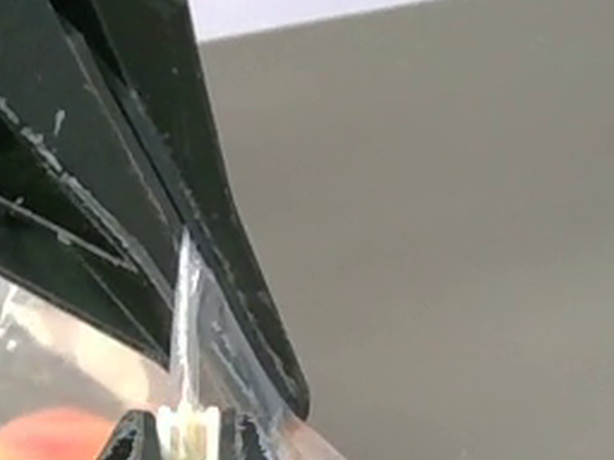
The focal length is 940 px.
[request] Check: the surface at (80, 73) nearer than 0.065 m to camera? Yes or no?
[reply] No.
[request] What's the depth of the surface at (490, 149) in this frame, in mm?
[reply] Around 610 mm.
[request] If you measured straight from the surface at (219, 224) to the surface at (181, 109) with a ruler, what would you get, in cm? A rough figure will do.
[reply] approx 2 cm
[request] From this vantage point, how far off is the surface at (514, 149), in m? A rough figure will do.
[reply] The camera is 0.61 m from the surface at (514, 149).
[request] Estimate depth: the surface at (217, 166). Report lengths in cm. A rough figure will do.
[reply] Roughly 16 cm.
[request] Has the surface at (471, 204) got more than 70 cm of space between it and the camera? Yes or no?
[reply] No.
